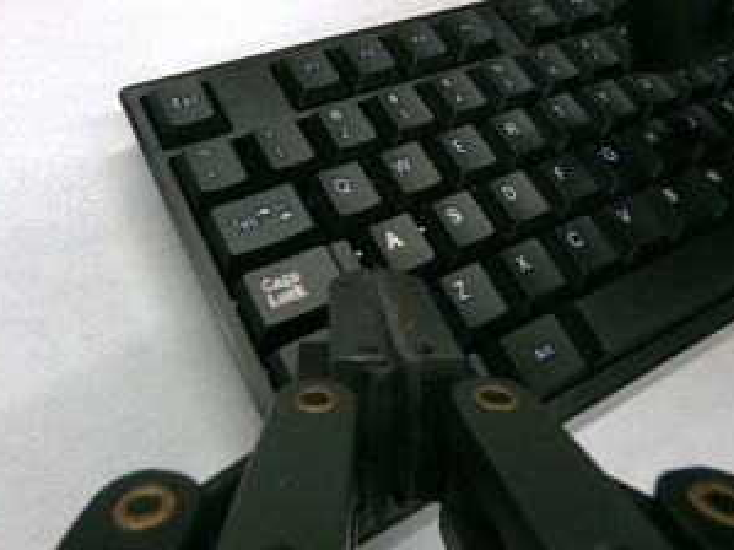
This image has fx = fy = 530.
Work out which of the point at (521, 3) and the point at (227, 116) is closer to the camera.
It's the point at (227, 116).
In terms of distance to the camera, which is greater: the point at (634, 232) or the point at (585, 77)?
My answer is the point at (585, 77).
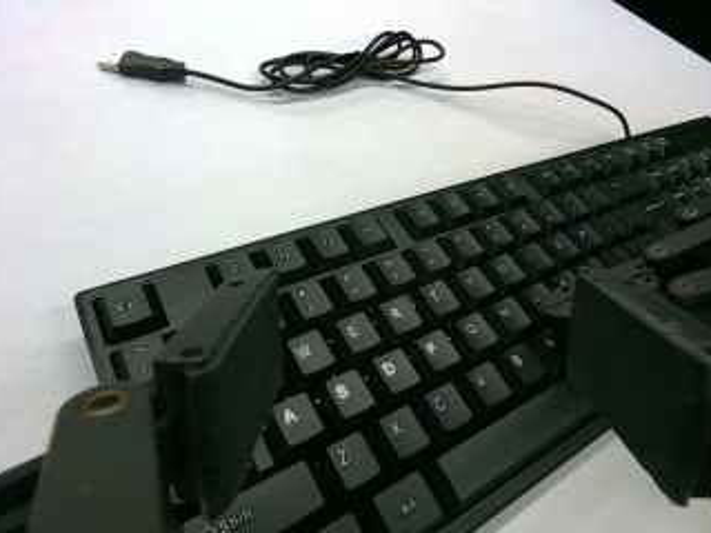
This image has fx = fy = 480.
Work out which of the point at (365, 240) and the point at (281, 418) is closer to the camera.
It's the point at (281, 418).
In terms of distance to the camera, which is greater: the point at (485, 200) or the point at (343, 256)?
My answer is the point at (485, 200).
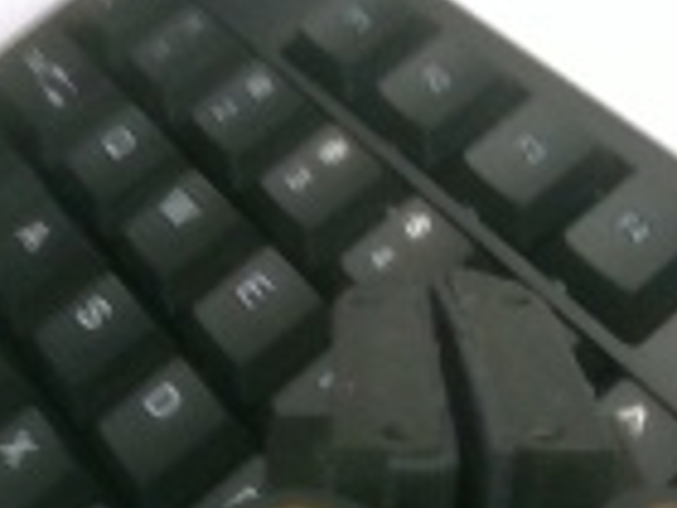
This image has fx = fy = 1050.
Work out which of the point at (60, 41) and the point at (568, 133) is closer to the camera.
It's the point at (568, 133).
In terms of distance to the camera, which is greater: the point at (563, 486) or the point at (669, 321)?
My answer is the point at (669, 321).
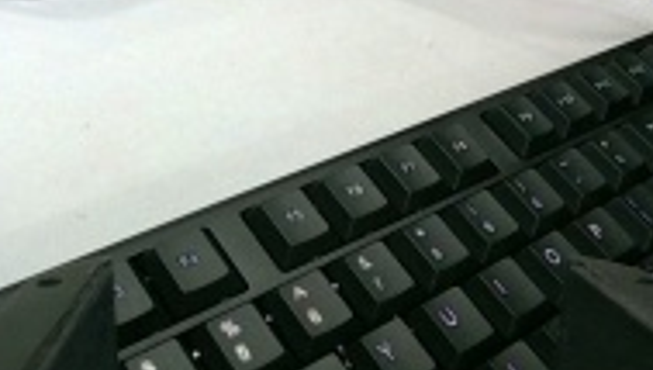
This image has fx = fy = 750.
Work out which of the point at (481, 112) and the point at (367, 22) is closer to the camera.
It's the point at (481, 112).
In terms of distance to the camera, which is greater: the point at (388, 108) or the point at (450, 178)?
My answer is the point at (388, 108).
